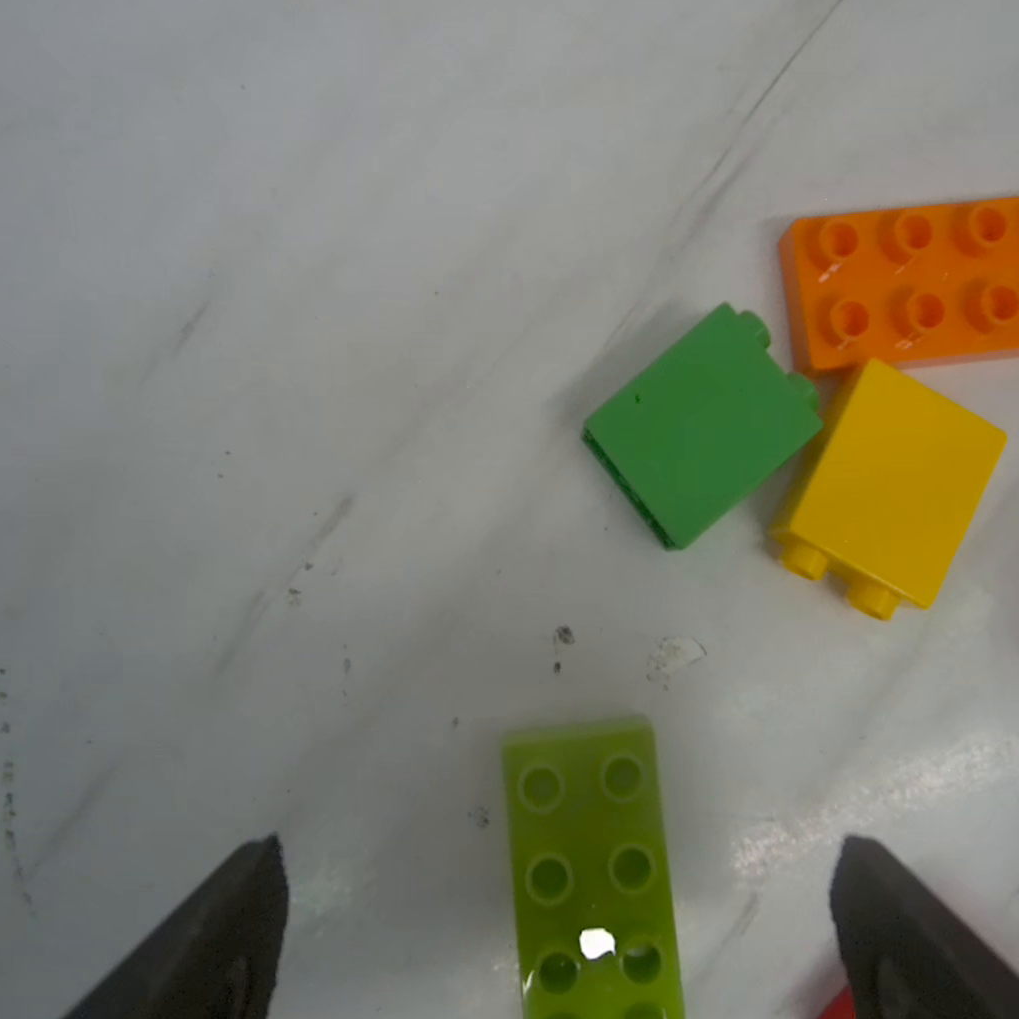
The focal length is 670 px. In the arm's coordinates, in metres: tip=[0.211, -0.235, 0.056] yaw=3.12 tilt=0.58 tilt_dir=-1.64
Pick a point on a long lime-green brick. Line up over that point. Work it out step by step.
Long lime-green brick: at (594, 915)
Where the gripper would land: (558, 798)
Offset right in the picture ≈ 0.006 m
Offset up in the picture ≈ -0.021 m
Picture right, in the arm's axes = (cos(yaw), sin(yaw)) = (cos(3.12), sin(3.12)) = (-1.000, 0.022)
Picture up, in the arm's axes = (-sin(yaw), cos(yaw)) = (-0.022, -1.000)
Move = offset right * picture right + offset up * picture up = 0.006 * (-1.000, 0.022) + (-0.021) * (-0.022, -1.000) = (-0.006, 0.021) m
New position = tip + move = (0.211, -0.235) + (-0.006, 0.021) = (0.205, -0.214) m
Length of the move = sqrt((-0.006)^2 + 0.021^2) = 0.022 m
Lined up to begin with (within 0.02 m)? 0.022 >= 0.02, so no
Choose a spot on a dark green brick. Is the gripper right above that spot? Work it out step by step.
Dark green brick: at (704, 424)
Where the gripper would land: (558, 798)
Offset right in the picture ≈ 0.030 m
Offset up in the picture ≈ 0.069 m
Picture right, in the arm's axes = (cos(yaw), sin(yaw)) = (cos(3.12), sin(3.12)) = (-1.000, 0.022)
Picture up, in the arm's axes = (-sin(yaw), cos(yaw)) = (-0.022, -1.000)
Move = offset right * picture right + offset up * picture up = 0.030 * (-1.000, 0.022) + 0.069 * (-0.022, -1.000) = (-0.032, -0.068) m
New position = tip + move = (0.211, -0.235) + (-0.032, -0.068) = (0.179, -0.303) m
Length of the move = sqrt((-0.032)^2 + (-0.068)^2) = 0.075 m
Lined up (within 0.02 m)? 0.075 >= 0.02, so no
